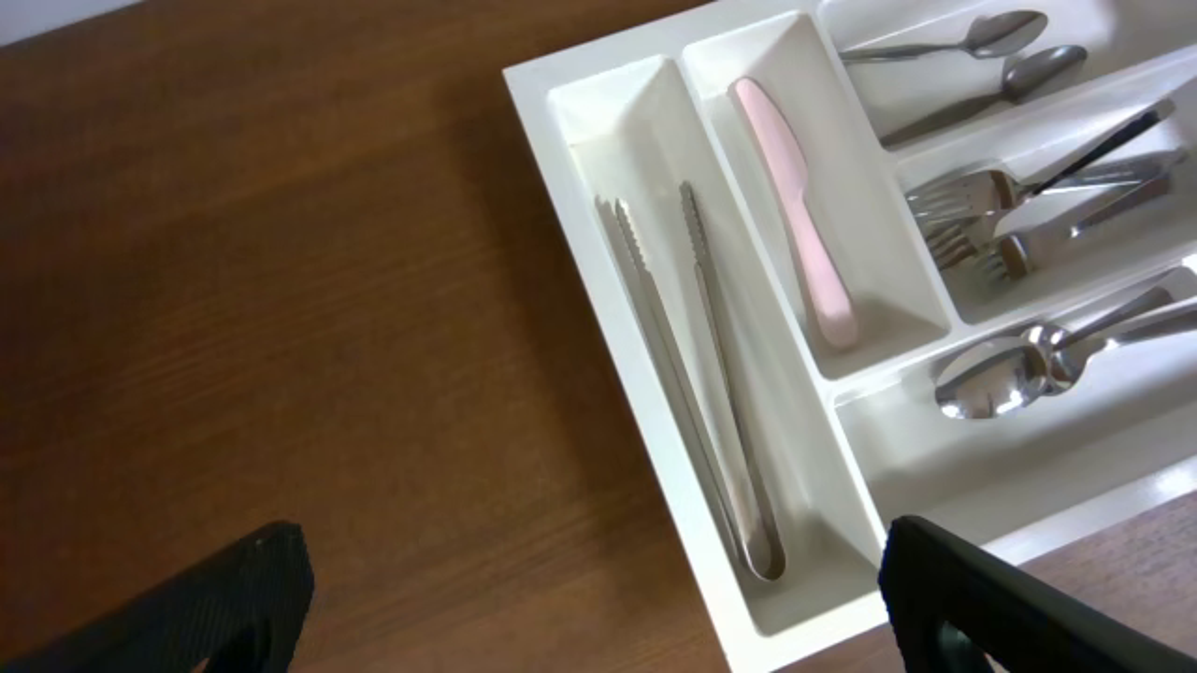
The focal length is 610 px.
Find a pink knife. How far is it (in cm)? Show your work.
Location: (771, 129)
Endpoints: (750, 81), (850, 346)
Size in the image = sqrt((850 - 750)^2 + (346 - 81)^2) = 283 px
Physical size ≈ 17.2 cm
Distance from the camera = focal length * physical size / size in the image = 610 * 17.2 / 283 = 37.1 cm
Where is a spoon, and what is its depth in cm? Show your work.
Location: (1050, 64)
Endpoints: (906, 141), (1085, 52)
Size in the image = sqrt((1085 - 906)^2 + (141 - 52)^2) = 200 px
Physical size ≈ 11.6 cm
Distance from the camera = focal length * physical size / size in the image = 610 * 11.6 / 200 = 35.4 cm
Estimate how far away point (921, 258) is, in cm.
32.1
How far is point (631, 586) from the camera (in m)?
0.339
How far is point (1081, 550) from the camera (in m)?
0.348
